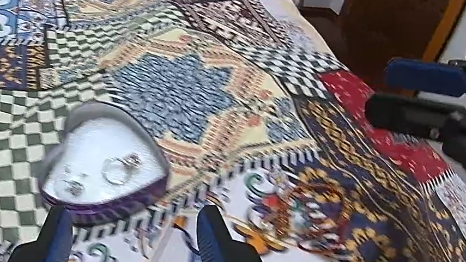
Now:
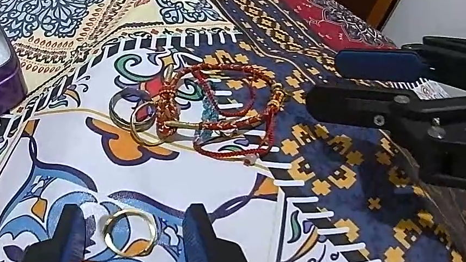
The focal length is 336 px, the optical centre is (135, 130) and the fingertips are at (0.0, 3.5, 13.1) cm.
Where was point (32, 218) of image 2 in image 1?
out of view
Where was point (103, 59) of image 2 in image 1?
[235, 176]
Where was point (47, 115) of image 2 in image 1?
[194, 214]
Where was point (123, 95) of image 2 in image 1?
[254, 207]
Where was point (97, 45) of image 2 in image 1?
[227, 160]
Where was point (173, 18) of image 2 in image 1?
[276, 138]
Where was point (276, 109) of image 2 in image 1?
[345, 219]
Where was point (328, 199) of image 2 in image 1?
out of view
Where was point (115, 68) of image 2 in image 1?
[245, 185]
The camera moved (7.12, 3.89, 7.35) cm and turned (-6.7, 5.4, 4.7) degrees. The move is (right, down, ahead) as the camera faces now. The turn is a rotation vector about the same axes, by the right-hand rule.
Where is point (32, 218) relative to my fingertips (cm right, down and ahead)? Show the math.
Same point in image 1: out of view, so can't triangulate
Estimated depth ≈ 12.5 cm
Right of the camera ≈ -4.1 cm
Down from the camera ≈ 3.5 cm
Offset = (right, down, depth) − fingertips = (-4.1, 3.5, 12.5) − (0.0, 3.5, 13.1) = (-4.1, 0.0, -0.6) cm
Would closing now pinch that exact spot? maybe
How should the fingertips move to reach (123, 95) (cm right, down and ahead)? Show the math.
Same point in image 1: (254, 207)
Lens distortion: too large to triangulate
Estimated depth ≈ 16.0 cm
Right of the camera = (x − centre x) × depth / focal length = (123 − 135) × 16.0 / 336 = -0.6 cm
Down from the camera = (y − centre y) × depth / focal length = (95 − 130) × 16.0 / 336 = -1.7 cm
Offset = (right, down, depth) − fingertips = (-0.6, -1.7, 16.0) − (0.0, 3.5, 13.1) = (-0.6, -5.2, 2.9) cm
Would closing now pinch that exact spot? no
